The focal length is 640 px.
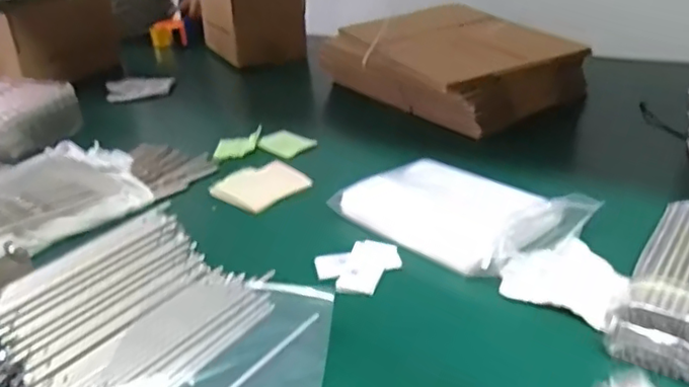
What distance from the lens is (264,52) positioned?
1404 millimetres

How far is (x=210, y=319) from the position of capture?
0.66m

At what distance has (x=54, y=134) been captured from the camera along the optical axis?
3.638ft

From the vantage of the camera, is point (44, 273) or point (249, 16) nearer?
point (44, 273)

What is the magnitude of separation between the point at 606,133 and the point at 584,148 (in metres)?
0.05

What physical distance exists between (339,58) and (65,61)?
670 mm

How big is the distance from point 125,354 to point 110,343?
0.085ft

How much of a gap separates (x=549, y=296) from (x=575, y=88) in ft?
1.83

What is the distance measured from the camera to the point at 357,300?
68.9 centimetres

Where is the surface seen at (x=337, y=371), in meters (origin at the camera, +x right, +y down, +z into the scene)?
(-0.006, 0.164, 0.599)

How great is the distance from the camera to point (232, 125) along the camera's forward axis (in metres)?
1.47

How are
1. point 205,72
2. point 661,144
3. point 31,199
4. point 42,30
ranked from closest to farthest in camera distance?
point 31,199
point 661,144
point 42,30
point 205,72

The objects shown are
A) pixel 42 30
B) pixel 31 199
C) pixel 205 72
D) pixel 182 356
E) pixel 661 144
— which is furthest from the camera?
pixel 205 72

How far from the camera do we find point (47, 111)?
3.524ft

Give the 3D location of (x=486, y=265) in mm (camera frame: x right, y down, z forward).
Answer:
(153, 78, 702)

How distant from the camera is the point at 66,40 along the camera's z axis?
1398 millimetres

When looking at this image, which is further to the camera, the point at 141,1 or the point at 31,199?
the point at 141,1

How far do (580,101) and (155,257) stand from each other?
77.8 cm

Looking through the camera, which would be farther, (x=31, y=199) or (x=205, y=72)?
(x=205, y=72)

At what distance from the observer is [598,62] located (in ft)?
3.66

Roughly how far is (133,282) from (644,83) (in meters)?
0.86

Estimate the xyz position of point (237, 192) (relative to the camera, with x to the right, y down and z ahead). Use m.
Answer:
(-0.152, -0.001, 0.911)

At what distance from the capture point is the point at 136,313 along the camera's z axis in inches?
26.21
